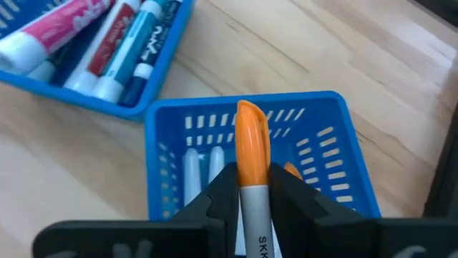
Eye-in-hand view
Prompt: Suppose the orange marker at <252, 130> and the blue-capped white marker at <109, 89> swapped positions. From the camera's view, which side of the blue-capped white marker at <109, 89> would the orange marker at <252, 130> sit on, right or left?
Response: Left

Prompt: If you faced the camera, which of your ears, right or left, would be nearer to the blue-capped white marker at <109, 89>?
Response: Right

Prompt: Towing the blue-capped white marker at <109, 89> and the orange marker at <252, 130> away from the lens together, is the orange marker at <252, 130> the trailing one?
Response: Yes

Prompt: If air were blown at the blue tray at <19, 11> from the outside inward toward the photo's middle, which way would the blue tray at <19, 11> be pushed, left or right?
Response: Right

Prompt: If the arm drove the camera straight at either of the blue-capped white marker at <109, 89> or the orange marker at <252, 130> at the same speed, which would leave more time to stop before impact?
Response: The blue-capped white marker

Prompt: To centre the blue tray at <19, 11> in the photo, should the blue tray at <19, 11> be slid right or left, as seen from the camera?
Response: Right

